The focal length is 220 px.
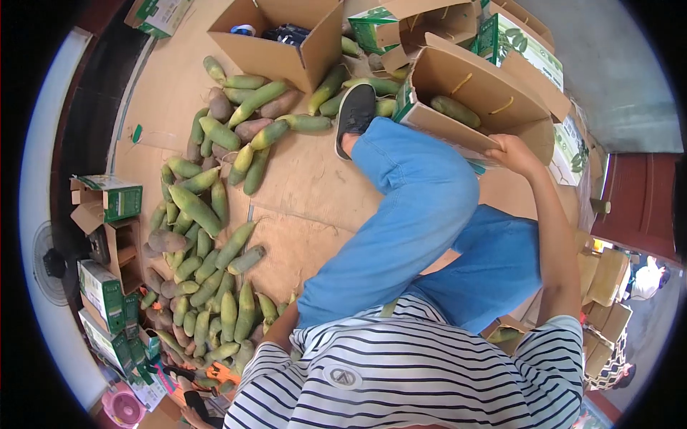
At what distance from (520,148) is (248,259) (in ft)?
2.623

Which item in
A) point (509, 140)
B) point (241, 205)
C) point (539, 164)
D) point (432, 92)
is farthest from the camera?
point (241, 205)

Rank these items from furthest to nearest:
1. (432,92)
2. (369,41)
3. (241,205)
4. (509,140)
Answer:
(241,205)
(369,41)
(432,92)
(509,140)

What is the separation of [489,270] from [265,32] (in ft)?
3.268

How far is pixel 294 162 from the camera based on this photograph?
27.14 inches

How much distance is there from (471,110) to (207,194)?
2.831 ft

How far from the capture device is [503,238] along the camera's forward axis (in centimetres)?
36.7

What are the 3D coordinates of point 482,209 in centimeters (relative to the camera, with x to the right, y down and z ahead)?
(34.9, 0.0, 53.9)

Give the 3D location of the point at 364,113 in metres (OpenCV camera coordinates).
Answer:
(0.025, -0.269, 0.575)

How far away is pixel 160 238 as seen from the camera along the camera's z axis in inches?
21.00

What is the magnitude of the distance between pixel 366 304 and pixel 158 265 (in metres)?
1.022

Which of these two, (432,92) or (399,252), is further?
(432,92)

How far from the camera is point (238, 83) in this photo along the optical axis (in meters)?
0.607

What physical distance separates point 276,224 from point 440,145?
0.581m

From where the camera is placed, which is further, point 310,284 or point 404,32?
point 404,32

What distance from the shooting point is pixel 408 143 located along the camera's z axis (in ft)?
1.099

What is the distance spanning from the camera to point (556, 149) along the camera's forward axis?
622 mm

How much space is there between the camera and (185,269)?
24.48 inches

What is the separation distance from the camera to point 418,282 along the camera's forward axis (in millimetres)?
477

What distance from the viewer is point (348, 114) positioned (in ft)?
1.912

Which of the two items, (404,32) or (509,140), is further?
(404,32)

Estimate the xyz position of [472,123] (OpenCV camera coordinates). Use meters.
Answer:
(0.318, -0.234, 0.506)

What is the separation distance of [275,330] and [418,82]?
2.165ft
